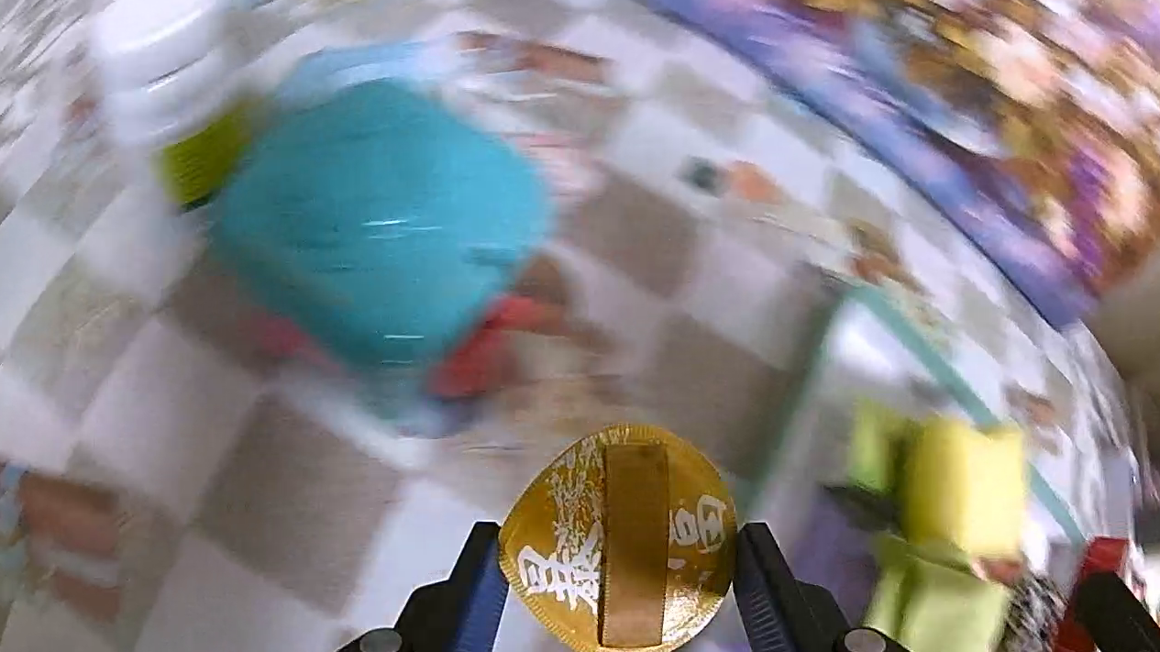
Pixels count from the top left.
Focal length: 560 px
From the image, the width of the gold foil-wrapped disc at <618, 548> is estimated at 2 in.
